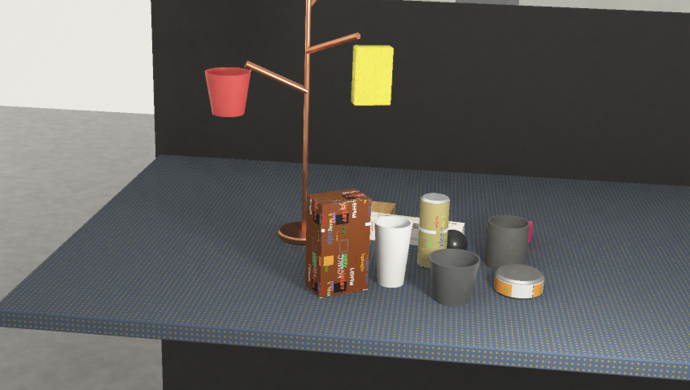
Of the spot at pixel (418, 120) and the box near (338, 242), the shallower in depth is the box near (338, 242).
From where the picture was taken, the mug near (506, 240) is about 1.75 metres away.
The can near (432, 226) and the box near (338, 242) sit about 0.21 metres from each other.
